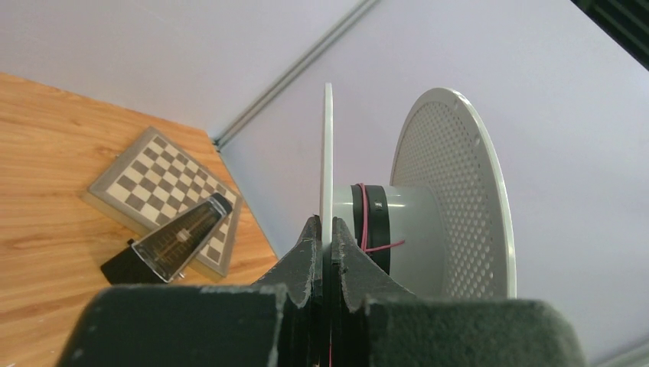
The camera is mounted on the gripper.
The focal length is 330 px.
From where this photo was taken, how far away is the spot at column 510, row 96?
a: 2.075 m b: 3.412 m c: 1.261 m d: 0.767 m
d
Seen from the camera, which is farther off, the spot at column 382, row 50 or the spot at column 245, row 186?
a: the spot at column 245, row 186 b: the spot at column 382, row 50
a
Which of the spot at column 465, row 157 or the spot at column 432, row 197 is the shorter distance from the camera?
a: the spot at column 432, row 197 b: the spot at column 465, row 157
b
Estimate the distance that separates the spot at column 465, row 157 and the spot at column 432, row 135.
a: 0.083 m b: 0.041 m c: 0.020 m d: 0.010 m
b
Estimate the distance between the camera and the spot at column 454, row 68.
a: 0.819 m b: 1.380 m c: 0.486 m
a
